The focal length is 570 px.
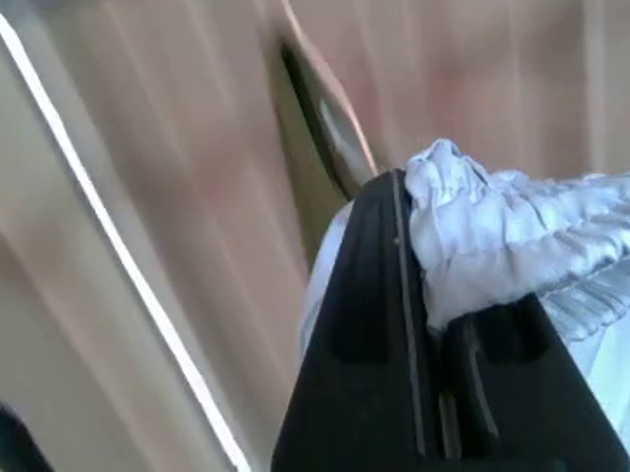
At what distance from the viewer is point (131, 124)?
58.8 centimetres

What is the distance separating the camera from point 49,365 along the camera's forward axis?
2.270 ft

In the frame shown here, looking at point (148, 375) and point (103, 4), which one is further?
point (148, 375)

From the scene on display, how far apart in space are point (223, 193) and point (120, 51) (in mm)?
188

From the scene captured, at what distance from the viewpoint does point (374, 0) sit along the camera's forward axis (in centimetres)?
60.8

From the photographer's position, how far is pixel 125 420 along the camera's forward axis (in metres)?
0.756

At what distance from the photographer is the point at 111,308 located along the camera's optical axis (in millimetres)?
668

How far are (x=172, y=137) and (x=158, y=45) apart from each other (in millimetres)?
96

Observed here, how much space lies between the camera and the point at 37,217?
59.6 cm

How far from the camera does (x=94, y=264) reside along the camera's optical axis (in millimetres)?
638

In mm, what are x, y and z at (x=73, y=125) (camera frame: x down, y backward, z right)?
(-107, -565, -231)

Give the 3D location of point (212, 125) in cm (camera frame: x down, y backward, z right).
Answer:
(-12.0, -62.1, -10.9)

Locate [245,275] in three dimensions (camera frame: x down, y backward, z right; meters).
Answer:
(0.049, -0.731, -0.085)

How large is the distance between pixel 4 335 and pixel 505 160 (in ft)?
2.170

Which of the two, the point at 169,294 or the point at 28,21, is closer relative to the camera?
the point at 28,21

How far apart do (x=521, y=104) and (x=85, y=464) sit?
29.60 inches

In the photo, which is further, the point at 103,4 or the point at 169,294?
the point at 169,294

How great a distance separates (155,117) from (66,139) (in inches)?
3.38

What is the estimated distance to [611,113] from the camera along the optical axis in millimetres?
799

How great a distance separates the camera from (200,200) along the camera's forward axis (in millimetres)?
660

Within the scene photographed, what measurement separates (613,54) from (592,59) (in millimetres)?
36
